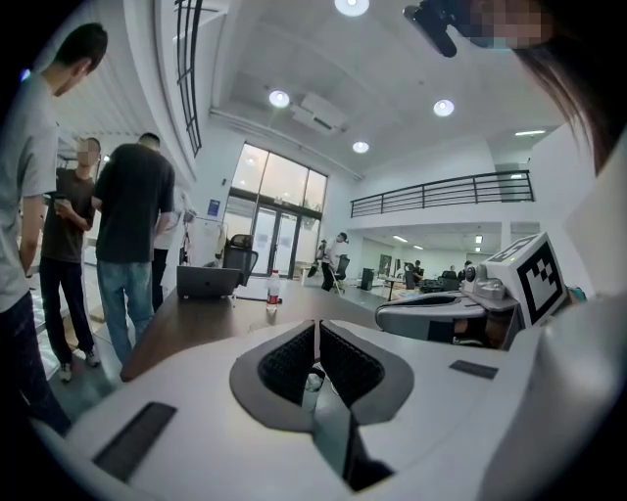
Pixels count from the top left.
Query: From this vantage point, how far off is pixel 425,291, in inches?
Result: 53.8 in
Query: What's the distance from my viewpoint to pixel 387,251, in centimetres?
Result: 621.0 cm
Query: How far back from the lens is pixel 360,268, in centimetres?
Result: 626.8 cm
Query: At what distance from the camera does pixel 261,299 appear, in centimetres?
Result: 85.6 cm
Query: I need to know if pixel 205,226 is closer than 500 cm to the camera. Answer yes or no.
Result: yes
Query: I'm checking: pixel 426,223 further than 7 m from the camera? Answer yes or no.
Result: no
